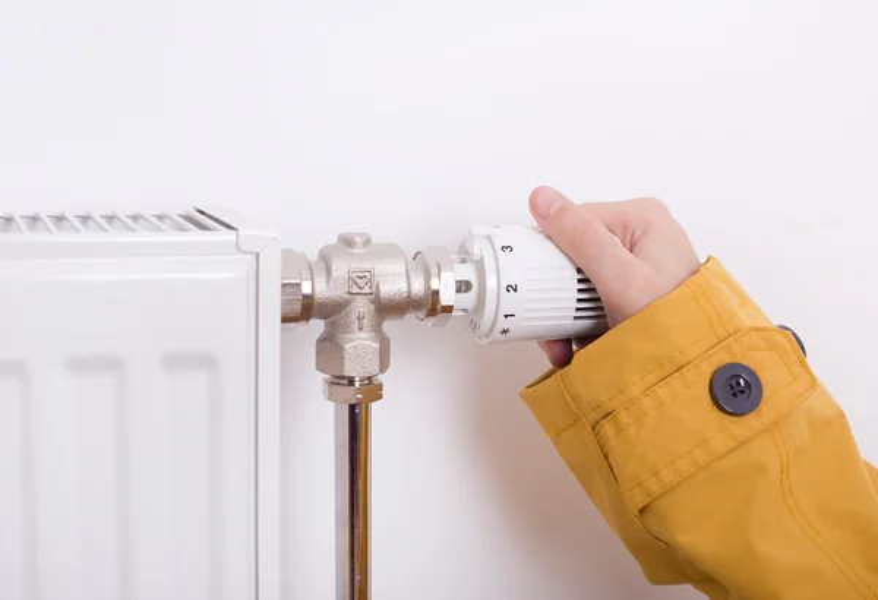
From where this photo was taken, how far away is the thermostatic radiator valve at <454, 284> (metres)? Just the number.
0.672
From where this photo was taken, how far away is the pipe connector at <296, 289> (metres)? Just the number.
0.647
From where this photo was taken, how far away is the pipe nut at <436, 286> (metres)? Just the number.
0.667
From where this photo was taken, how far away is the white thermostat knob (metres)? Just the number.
0.674
